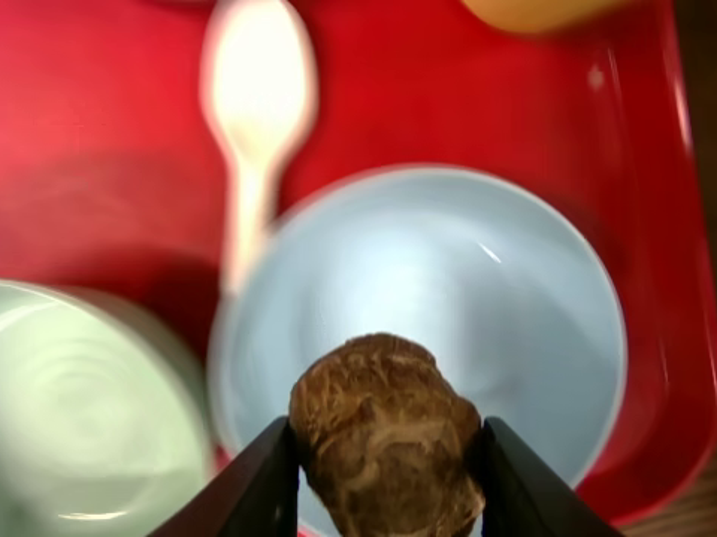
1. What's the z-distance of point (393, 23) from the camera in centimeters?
16.6 cm, roughly.
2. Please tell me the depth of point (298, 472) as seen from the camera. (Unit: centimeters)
About 9.3 cm from the camera.
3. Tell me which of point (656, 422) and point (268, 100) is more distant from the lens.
Farther: point (656, 422)
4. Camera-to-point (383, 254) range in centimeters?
It's about 17.6 cm away.
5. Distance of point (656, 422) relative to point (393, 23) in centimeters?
Best guess: 18.7 cm.
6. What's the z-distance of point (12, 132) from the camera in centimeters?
I'd estimate 17.1 cm.
